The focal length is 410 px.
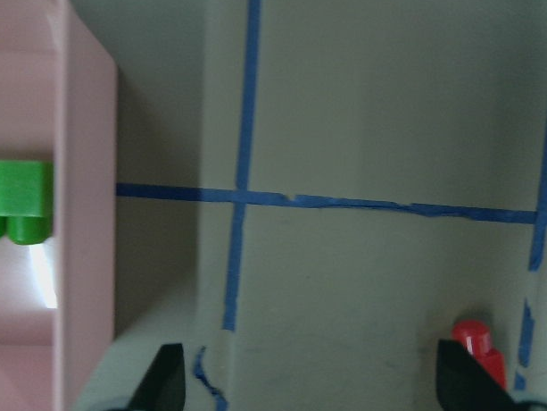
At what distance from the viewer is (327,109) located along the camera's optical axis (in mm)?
306

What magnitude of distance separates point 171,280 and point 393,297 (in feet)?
0.561

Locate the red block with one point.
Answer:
(476, 348)

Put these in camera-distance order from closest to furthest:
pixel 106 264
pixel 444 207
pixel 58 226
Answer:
pixel 58 226 < pixel 106 264 < pixel 444 207

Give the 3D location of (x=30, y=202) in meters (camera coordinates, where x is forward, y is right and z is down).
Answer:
(0.272, -0.159, -0.002)

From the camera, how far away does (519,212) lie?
0.318m

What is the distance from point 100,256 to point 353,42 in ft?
0.764

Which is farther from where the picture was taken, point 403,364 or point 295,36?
point 403,364

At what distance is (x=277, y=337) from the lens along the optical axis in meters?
0.322

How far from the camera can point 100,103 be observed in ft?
0.868

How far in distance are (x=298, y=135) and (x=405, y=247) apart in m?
0.119

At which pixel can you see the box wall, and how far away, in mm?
(84,212), 242 mm

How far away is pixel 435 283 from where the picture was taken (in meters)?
0.322

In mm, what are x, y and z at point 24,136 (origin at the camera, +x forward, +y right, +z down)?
(299, -180, -50)

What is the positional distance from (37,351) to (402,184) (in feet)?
0.988

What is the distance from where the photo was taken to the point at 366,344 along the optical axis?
1.066 feet

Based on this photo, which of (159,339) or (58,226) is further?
(159,339)

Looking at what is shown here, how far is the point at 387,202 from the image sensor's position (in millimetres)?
314

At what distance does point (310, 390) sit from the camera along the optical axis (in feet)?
1.071
